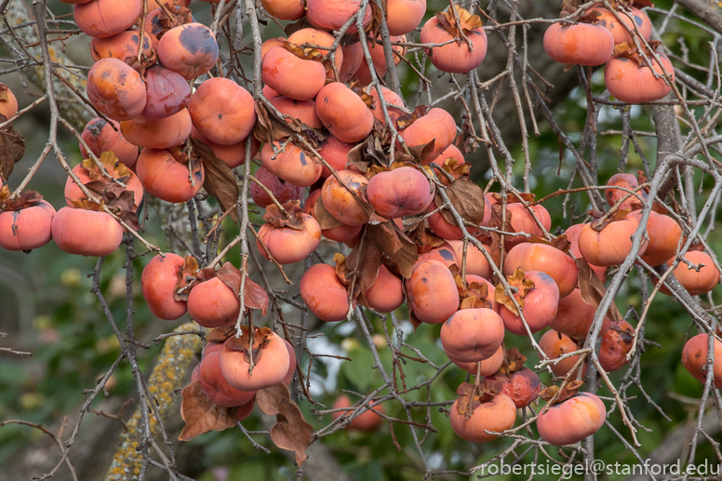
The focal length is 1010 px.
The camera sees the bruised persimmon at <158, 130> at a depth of 92.8 centimeters.
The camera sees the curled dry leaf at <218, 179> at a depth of 99.6 centimeters.
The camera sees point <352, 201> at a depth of 93.3 centimeters.
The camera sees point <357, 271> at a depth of 98.3 centimeters.
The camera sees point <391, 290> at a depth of 99.7 centimeters.
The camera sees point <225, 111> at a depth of 94.7 centimeters.
